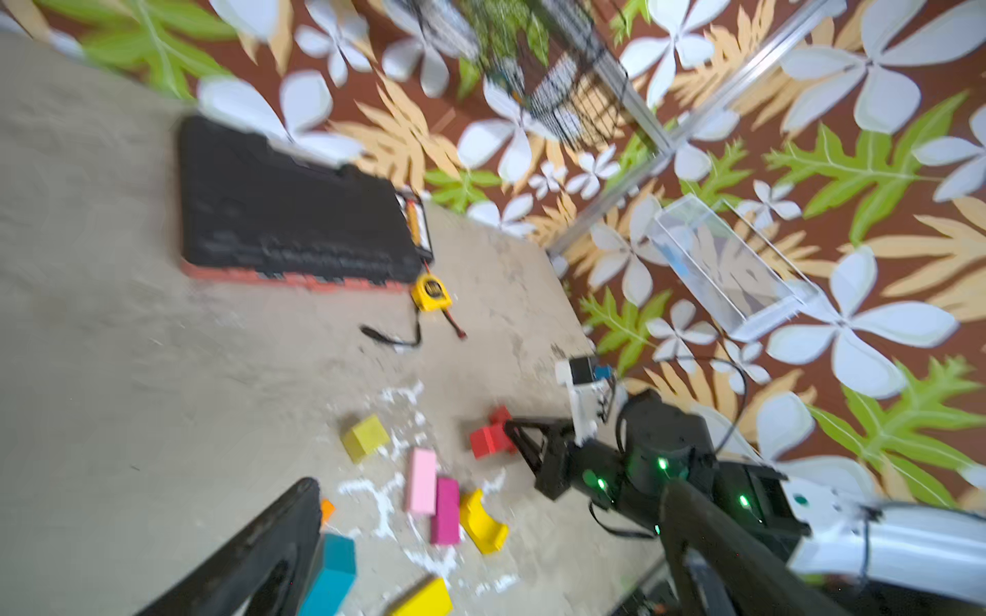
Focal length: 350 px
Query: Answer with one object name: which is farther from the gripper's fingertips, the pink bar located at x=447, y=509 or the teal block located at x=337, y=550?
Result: the pink bar
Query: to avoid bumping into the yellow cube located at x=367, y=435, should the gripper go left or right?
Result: right
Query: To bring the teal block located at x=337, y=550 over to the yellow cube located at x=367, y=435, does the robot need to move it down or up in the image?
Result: up
